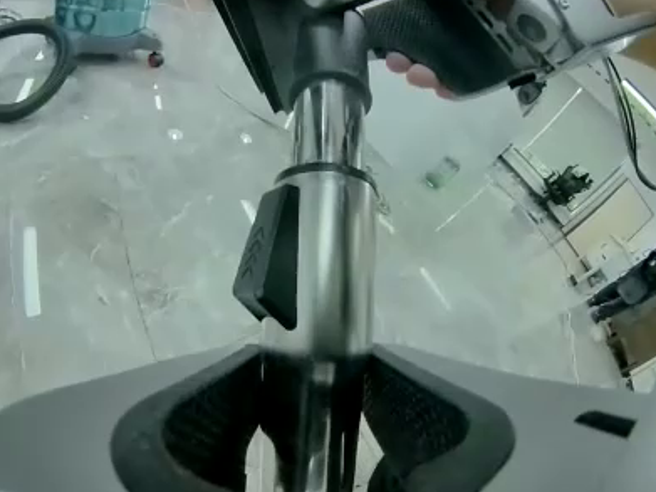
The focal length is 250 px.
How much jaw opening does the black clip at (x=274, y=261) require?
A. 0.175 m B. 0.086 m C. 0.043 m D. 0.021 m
D
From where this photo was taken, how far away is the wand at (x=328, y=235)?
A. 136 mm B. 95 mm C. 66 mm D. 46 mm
B
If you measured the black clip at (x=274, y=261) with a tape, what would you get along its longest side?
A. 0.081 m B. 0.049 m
B
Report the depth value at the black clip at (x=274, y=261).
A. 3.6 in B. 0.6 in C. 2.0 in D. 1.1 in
A
